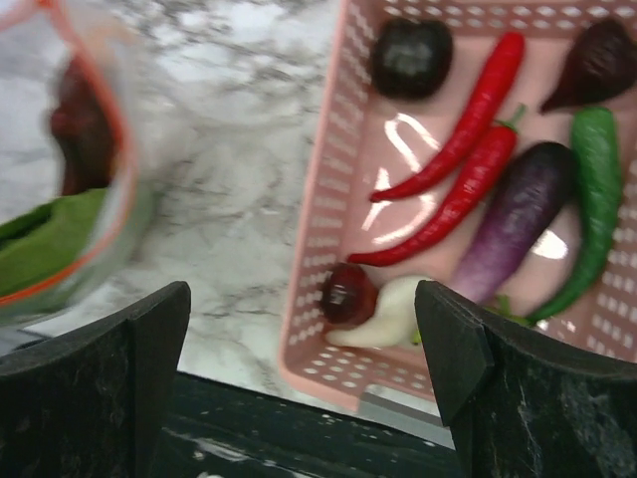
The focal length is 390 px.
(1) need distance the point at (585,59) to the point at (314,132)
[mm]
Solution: 205 mm
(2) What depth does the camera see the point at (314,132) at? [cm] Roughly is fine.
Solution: 35 cm
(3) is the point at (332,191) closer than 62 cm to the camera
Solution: yes
